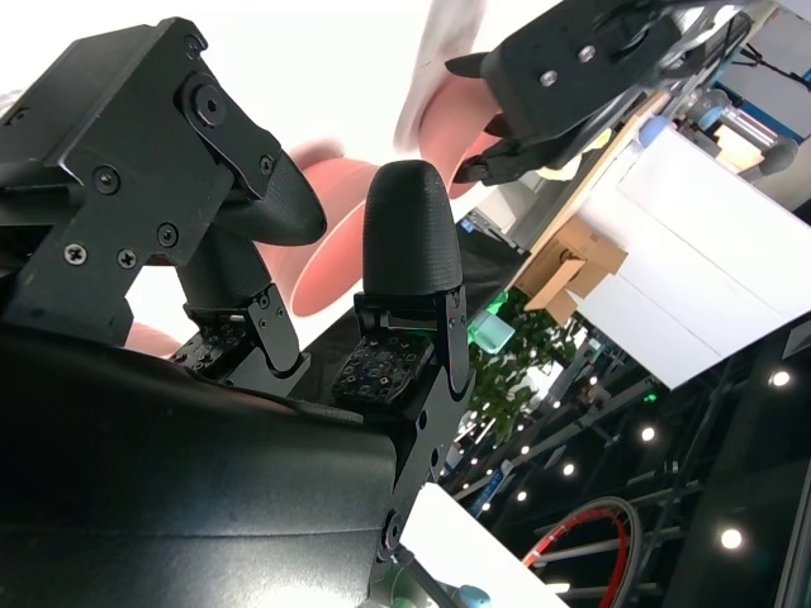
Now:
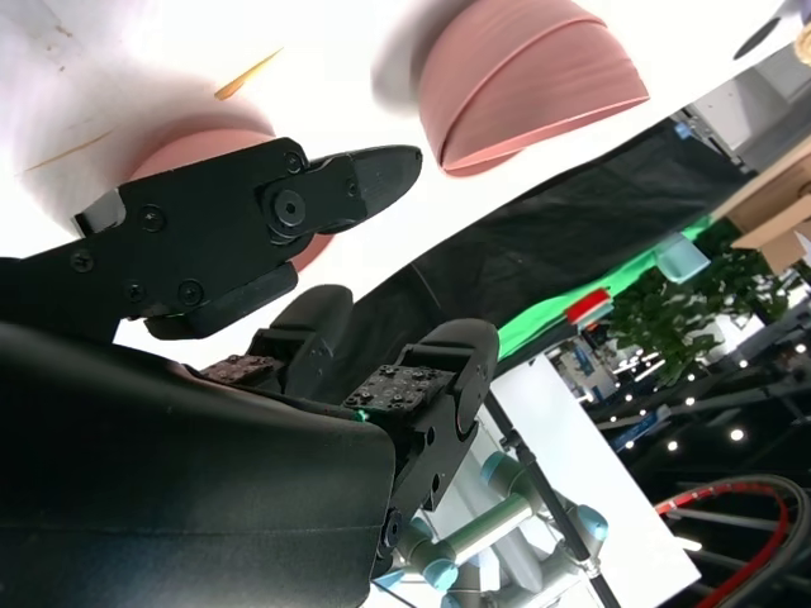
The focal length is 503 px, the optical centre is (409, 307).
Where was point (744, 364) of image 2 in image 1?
[557, 404]
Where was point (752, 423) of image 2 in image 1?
[577, 455]
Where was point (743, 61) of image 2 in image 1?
hidden
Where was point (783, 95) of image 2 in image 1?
[530, 188]
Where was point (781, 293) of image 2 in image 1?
[568, 339]
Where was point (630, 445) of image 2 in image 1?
[486, 507]
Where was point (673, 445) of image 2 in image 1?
[522, 495]
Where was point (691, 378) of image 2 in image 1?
[520, 428]
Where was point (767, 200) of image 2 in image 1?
[540, 268]
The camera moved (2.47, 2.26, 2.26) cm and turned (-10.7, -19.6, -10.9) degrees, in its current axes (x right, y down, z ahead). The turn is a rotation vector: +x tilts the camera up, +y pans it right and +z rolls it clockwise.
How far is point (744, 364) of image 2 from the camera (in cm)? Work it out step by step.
Same point in image 1: (557, 404)
Lens distortion: small
Without the rotation = (557, 404) rotated by (10.7, 19.6, 10.9) degrees = (749, 365)
Shift in x = 749 − 744 = 5 px, too small to triangulate
Depth ≈ 440.7 cm
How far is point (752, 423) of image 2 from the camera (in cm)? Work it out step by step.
Same point in image 1: (577, 455)
Lens distortion: small
Without the rotation = (577, 455) rotated by (10.7, 19.6, 10.9) degrees = (758, 425)
Shift in x = 758 − 752 = 6 px, too small to triangulate
Depth ≈ 444.0 cm
